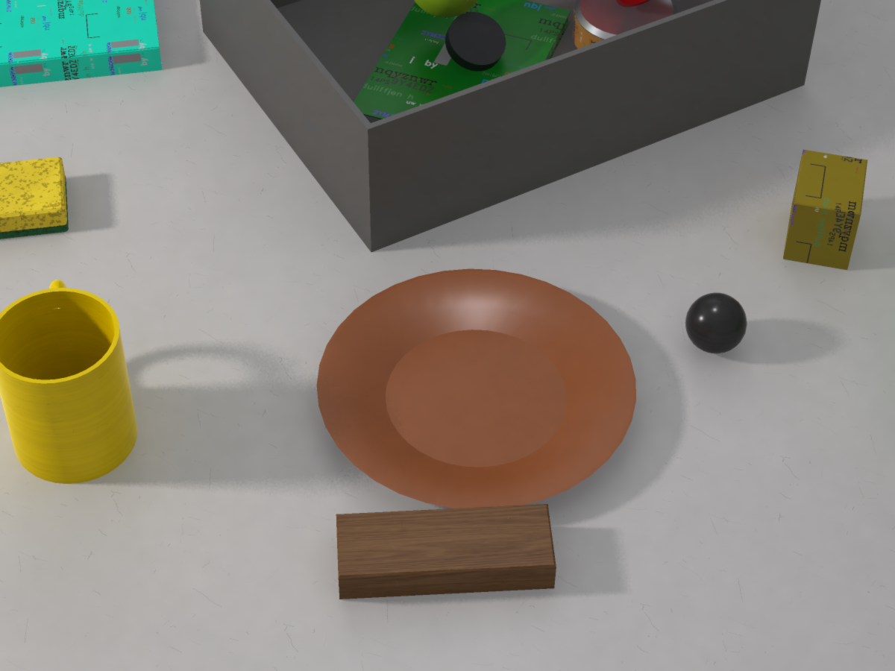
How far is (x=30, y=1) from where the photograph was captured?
1520mm

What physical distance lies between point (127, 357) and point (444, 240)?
9.94 inches

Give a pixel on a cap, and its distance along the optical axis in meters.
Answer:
(475, 41), 1.474 meters

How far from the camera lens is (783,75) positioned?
1.472 m

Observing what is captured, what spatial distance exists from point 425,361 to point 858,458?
0.992 ft

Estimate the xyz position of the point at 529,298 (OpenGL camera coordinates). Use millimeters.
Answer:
(58, 26, -1308)

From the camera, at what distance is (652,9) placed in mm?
1499

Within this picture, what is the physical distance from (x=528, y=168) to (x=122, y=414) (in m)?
0.378

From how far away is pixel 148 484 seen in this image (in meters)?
1.209

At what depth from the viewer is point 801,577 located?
1163 mm

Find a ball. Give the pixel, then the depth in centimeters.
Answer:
[716, 323], 126.2 centimeters

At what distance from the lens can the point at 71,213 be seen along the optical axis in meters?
1.383

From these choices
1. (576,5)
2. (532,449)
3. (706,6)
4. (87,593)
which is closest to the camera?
(87,593)

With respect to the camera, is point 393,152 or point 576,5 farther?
point 576,5

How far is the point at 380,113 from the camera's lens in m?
1.443

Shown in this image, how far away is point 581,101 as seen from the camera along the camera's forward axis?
1.365 meters

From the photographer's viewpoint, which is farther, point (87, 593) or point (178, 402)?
point (178, 402)

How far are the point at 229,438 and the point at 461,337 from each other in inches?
7.13

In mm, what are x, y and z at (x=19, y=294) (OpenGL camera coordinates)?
(-310, 30, -1325)
